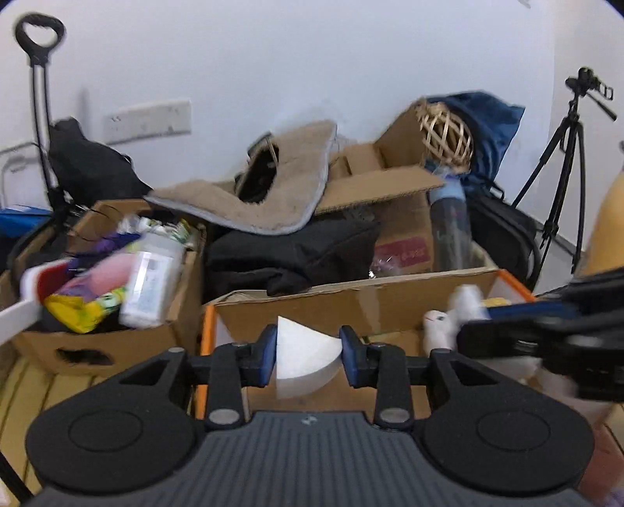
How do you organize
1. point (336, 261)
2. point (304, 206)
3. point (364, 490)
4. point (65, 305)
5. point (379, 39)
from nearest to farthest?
1. point (364, 490)
2. point (65, 305)
3. point (336, 261)
4. point (304, 206)
5. point (379, 39)

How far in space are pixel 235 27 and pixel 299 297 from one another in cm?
69.7

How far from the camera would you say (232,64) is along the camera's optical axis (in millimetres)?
588

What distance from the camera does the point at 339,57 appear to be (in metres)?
0.62

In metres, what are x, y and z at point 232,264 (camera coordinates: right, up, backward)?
(-0.090, -0.005, -0.327)

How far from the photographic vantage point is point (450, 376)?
0.07 metres

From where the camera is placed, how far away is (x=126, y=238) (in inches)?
14.86

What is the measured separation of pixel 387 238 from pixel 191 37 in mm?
673

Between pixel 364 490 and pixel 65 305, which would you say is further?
pixel 65 305

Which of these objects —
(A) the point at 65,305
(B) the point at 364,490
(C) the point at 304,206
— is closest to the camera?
(B) the point at 364,490

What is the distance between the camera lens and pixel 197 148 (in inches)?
26.78

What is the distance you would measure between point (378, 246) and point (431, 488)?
0.43m

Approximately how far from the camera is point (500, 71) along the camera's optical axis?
68.8 cm

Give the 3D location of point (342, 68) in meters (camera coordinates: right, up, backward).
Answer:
(0.083, 0.502, -0.642)

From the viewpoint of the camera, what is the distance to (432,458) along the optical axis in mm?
44

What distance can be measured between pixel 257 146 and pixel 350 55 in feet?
1.27

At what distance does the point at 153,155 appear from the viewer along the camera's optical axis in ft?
2.16

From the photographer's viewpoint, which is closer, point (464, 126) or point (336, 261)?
point (336, 261)

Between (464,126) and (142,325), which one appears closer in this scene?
(142,325)

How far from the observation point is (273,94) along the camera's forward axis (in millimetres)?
649

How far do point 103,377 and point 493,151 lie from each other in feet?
2.88

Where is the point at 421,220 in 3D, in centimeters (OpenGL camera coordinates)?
(18.2, 6.5, -45.4)

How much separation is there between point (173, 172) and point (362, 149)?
0.49 metres
